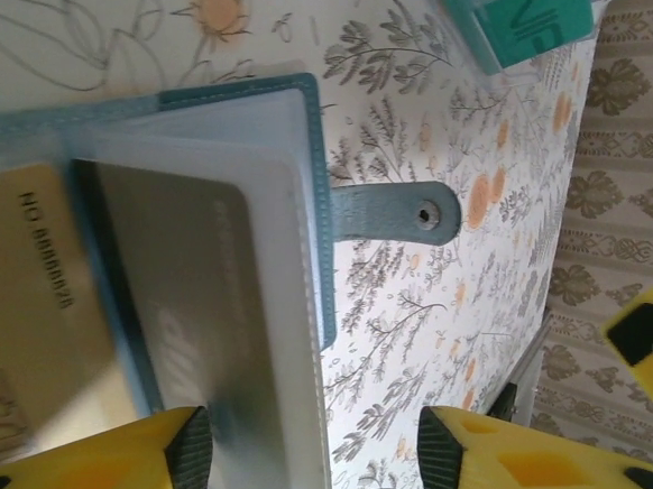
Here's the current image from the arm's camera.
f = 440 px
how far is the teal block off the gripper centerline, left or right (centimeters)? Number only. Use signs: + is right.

+10

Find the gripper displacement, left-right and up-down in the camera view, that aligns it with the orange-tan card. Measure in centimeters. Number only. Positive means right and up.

-6, +3

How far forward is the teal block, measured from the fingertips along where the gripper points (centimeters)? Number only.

18

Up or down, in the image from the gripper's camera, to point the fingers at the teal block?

up

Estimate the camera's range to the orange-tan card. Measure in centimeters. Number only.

8

